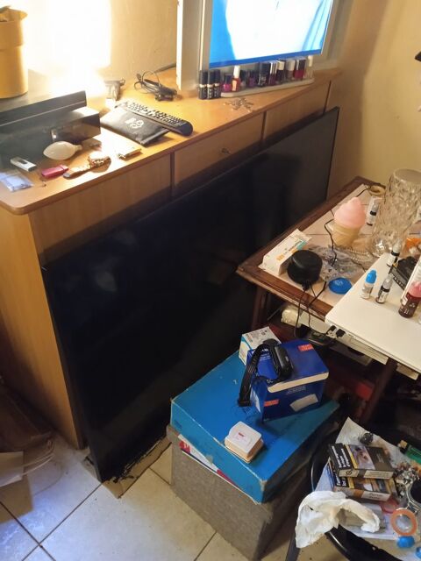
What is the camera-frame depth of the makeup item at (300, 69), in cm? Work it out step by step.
Opposite edges: (301, 59), (298, 80)
Physical span across the view ≈ 6.9 cm
Span in the image = √((301 − 298)² + (80 − 59)²) = 21 px
Focal length ≈ 450 px
Depth = focal length × physical span / span in the image = 450 × 6.9 / 21 = 147.9 cm
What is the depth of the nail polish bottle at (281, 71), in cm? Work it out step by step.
Opposite edges: (281, 60), (279, 84)
Physical span across the view ≈ 7.4 cm
Span in the image = √((281 − 279)² + (84 − 60)²) = 24 px
Depth = focal length × physical span / span in the image = 450 × 7.4 / 24 = 138.8 cm
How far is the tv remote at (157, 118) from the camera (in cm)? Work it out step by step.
Opposite edges: (119, 103), (193, 130)
Physical span across the view ≈ 19.1 cm
Span in the image = √((193 − 119)² + (130 − 103)²) = 79 px
Depth = focal length × physical span / span in the image = 450 × 19.1 / 79 = 108.8 cm
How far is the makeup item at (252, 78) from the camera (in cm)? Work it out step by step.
Opposite edges: (253, 70), (250, 87)
Physical span across the view ≈ 6.1 cm
Span in the image = √((253 − 250)² + (87 − 70)²) = 17 px
Depth = focal length × physical span / span in the image = 450 × 6.1 / 17 = 161.5 cm
